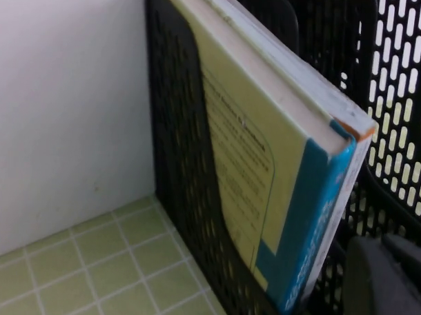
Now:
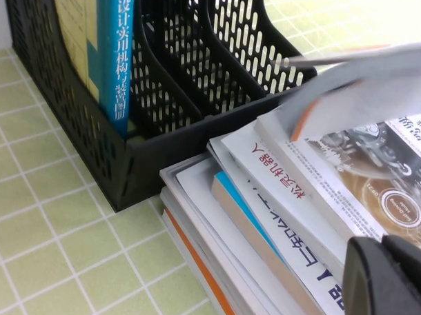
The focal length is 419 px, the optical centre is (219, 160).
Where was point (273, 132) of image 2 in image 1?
out of view
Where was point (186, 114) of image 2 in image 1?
hidden
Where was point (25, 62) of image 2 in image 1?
[170, 213]
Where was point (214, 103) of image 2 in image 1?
hidden
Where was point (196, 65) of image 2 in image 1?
hidden
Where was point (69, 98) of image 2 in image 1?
[224, 268]
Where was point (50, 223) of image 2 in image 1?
out of view
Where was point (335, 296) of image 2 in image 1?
out of view
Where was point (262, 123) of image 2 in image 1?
out of view
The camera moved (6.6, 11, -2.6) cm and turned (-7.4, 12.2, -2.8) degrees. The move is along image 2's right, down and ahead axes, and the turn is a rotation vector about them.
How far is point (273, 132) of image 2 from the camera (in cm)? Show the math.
Match in image 1: out of view, so can't triangulate
Depth by eye ≈ 37.4 cm
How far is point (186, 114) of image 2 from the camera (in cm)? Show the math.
Match in image 1: hidden, so can't triangulate
Depth by eye ≈ 42.0 cm
